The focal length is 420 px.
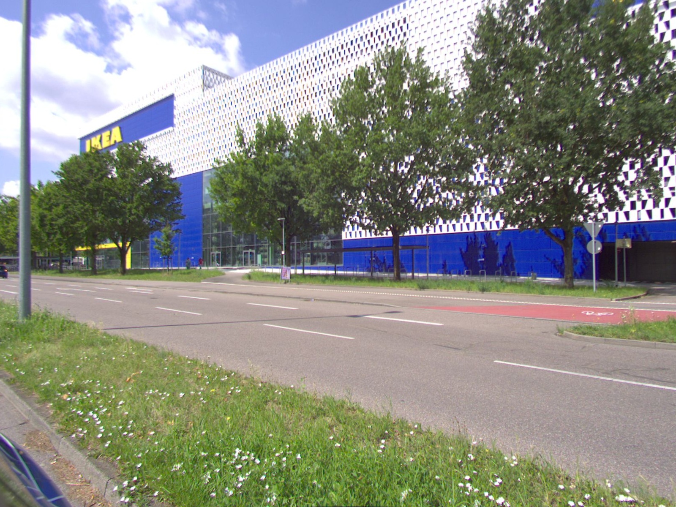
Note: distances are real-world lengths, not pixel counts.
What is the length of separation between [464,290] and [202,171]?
57001 mm

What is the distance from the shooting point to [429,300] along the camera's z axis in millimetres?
18254

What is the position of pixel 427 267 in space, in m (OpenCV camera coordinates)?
(9.16, 1.36, 42.59)

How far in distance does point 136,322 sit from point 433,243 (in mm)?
34691

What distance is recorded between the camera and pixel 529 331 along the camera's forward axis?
1011cm

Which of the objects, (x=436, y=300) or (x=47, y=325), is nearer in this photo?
(x=47, y=325)

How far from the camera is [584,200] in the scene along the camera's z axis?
68.0ft

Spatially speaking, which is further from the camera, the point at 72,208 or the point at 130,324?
the point at 72,208

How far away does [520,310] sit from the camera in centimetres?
1455

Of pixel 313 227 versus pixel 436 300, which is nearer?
pixel 436 300

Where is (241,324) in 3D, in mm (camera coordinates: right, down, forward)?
(-2452, 1762, 10902)

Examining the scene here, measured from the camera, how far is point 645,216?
30791 millimetres

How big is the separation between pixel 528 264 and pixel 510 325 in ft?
91.6

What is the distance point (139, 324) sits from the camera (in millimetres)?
10453

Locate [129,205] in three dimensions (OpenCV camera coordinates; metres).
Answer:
(-23.70, -5.37, 49.16)

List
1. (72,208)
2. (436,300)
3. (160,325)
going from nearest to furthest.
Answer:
(160,325)
(436,300)
(72,208)

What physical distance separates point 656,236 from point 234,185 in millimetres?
31808

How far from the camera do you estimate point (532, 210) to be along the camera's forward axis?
20375mm

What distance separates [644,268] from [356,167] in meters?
29.6

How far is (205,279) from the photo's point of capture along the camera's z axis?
38355 mm

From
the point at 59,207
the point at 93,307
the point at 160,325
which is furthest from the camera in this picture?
the point at 59,207

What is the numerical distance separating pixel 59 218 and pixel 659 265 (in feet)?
211

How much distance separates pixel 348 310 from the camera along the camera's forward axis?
1505 centimetres
